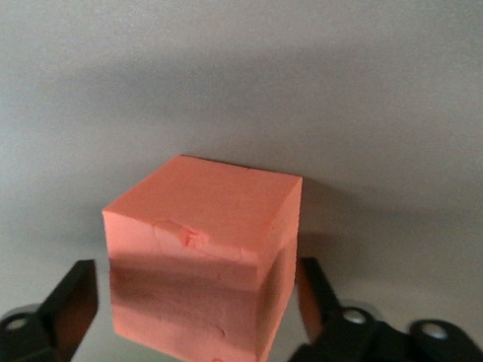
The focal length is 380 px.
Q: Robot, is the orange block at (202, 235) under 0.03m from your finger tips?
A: No.
